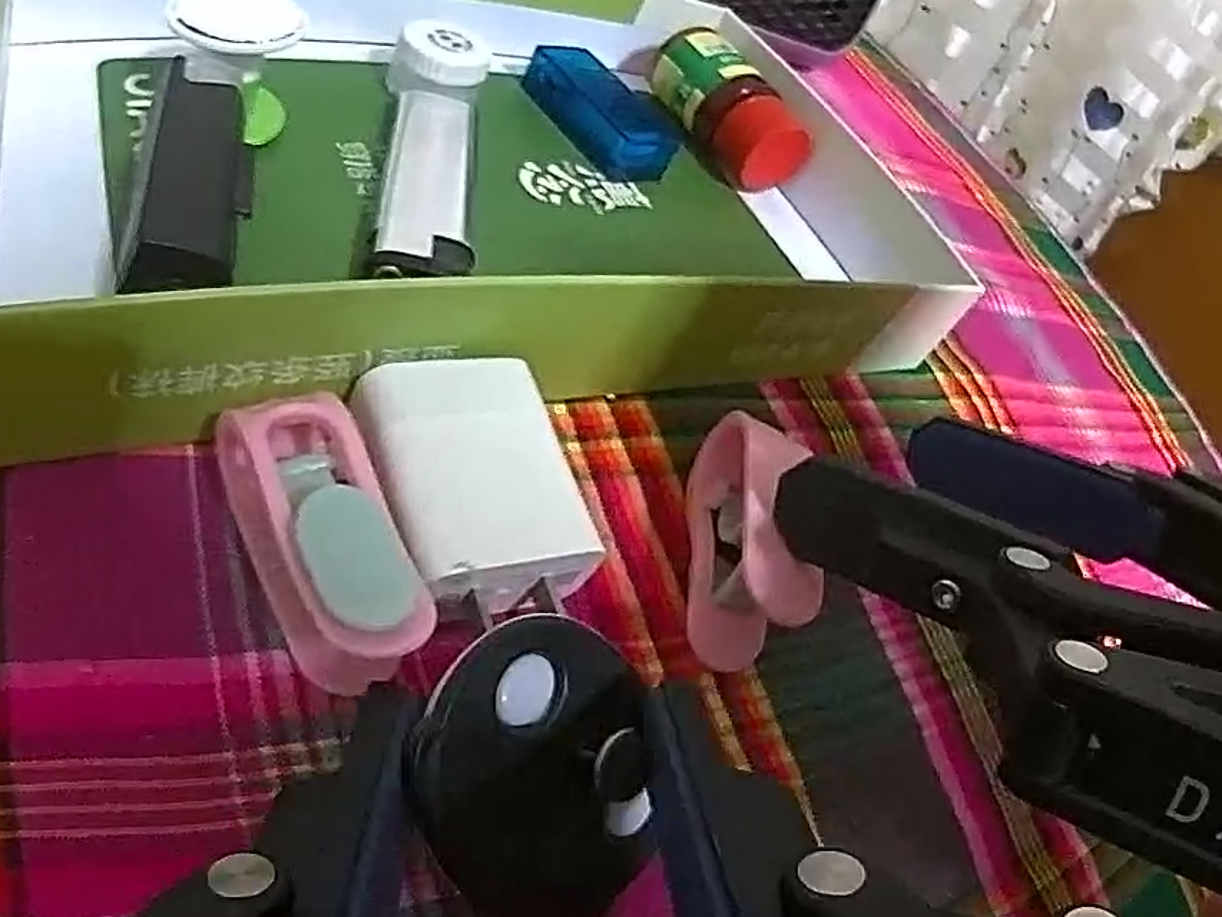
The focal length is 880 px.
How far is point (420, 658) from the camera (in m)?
0.137
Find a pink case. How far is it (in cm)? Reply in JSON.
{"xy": [338, 658], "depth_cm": 11.7}
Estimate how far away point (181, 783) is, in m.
0.113
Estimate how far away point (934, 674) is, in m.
0.178
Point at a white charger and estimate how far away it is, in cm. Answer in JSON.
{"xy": [466, 452], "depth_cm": 14.2}
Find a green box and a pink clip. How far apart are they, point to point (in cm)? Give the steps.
Green box: at (115, 387), depth ≈ 12.5 cm
Pink clip: at (744, 457), depth ≈ 16.2 cm
Offset in the image plane ≈ 10.4 cm
Depth offset = 16.2 − 12.5 = 3.7 cm
Total distance = √(offset in the image plane² + depth offset²) = √(10.4² + 3.7²) = 11.0 cm
